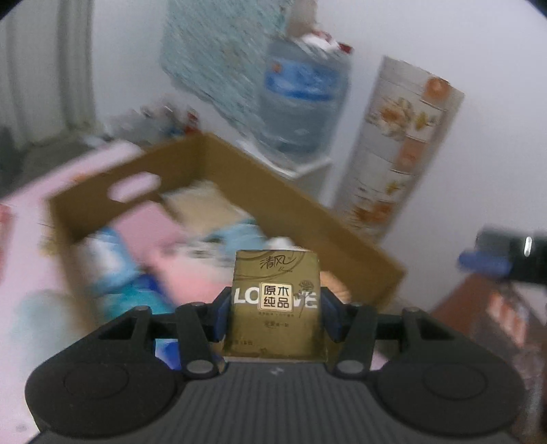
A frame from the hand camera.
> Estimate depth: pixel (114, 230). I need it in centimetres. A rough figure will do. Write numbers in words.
thirty-four centimetres
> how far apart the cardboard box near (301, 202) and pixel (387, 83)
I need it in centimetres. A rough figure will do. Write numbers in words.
forty-three centimetres
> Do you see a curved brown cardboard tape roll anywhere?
no
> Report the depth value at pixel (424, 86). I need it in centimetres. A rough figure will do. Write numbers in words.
forty-two centimetres
